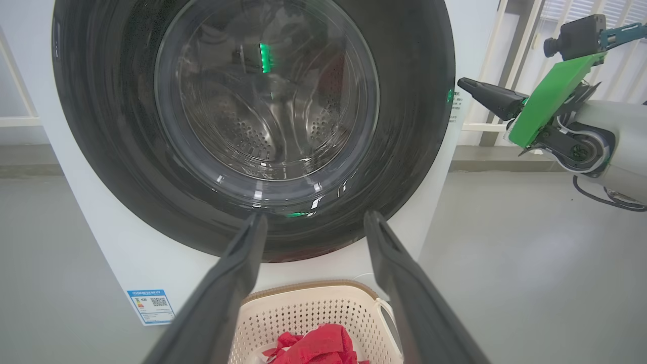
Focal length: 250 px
Compute the depth difference, the spot at column 166, row 129 minus the spot at column 438, row 26. Roughly is fine. Reply in plain English.

Around 60 millimeters, I think.

Which is at less depth: the spot at column 243, row 208 or the spot at column 167, row 134? Reply in plain English.

The nearer one is the spot at column 167, row 134.

What's the depth to the spot at column 547, row 85? Roughly is fine. Reply in plain English.

216 millimeters from the camera.

Roughly how far is the spot at column 438, row 26 from the spot at column 243, row 208 in the actual scene? Roughly is fine. Reply in plain English.

approx 373 millimeters

Depth reading at the spot at column 591, row 47? Roughly is fine. Reply in plain English.

Maybe 193 millimeters.

From where this photo was taken, how far away is the spot at column 122, row 53? Roughly is fine. Reply in plain English.

The camera is 267 millimeters from the spot at column 122, row 53.

If I drew a straight line from the spot at column 591, row 47 to the spot at column 547, row 85, how long would it be? Roughly is fine. Reply in plain English.

I get 41 millimeters.

